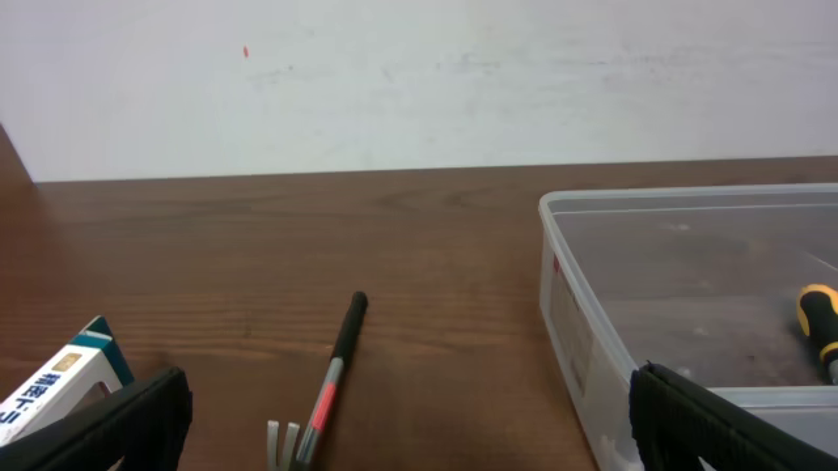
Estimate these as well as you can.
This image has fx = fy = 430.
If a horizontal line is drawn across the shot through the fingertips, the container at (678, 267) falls above it.
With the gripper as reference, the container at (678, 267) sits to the right.
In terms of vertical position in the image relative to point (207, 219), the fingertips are further down.
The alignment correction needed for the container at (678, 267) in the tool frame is 0.214 metres right and 0.105 metres down.
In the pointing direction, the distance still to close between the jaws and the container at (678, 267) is 0.233 metres.
